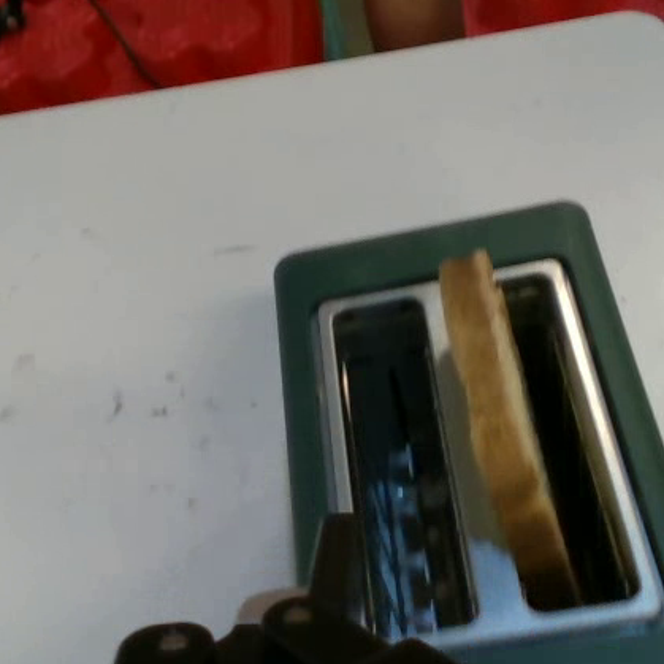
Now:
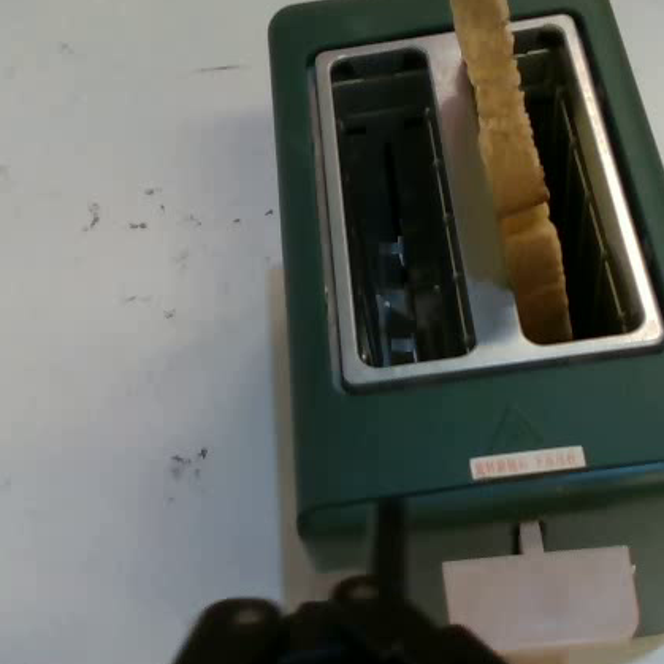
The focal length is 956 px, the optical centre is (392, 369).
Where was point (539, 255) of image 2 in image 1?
[536, 527]
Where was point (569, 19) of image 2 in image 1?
[556, 263]
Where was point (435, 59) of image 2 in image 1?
[429, 306]
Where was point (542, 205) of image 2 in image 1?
[536, 484]
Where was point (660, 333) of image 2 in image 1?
[658, 603]
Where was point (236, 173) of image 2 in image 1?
[252, 355]
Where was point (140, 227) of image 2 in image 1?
[161, 413]
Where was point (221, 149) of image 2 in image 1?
[237, 331]
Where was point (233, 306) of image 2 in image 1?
[251, 494]
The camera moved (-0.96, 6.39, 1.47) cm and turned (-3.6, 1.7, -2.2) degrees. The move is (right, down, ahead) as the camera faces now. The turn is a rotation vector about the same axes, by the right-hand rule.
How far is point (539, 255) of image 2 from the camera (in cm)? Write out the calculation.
In image 1: (536, 527)
Lens distortion: small
Without the rotation = (536, 527) rotated by (3.6, -1.7, 2.2) degrees = (501, 470)
Parallax in y = 470 - 255 = 215 px
Pixels from centre = 470 - 369 = 101 px
Depth = (focal length × move down - pixels from centre × move ahead) / parallax = (956 × 6.39 - 101 × 1.47) / 215 = (6108.84 - 148.47) / 215 = 5960.37 / 215 = 27.7 cm
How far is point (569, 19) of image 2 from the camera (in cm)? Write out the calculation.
In image 1: (556, 263)
Lens distortion: small
Without the rotation = (556, 263) rotated by (3.6, -1.7, 2.2) degrees = (533, 208)
Parallax in y = 208 - 19 = 189 px
Pixels from centre = 208 - 369 = -161 px
Depth = (focal length × move down - pixels from centre × move ahead) / parallax = (956 × 6.39 - (-161) × 1.47) / 189 = (6108.84 - (-236.67)) / 189 = 6345.51 / 189 = 33.6 cm
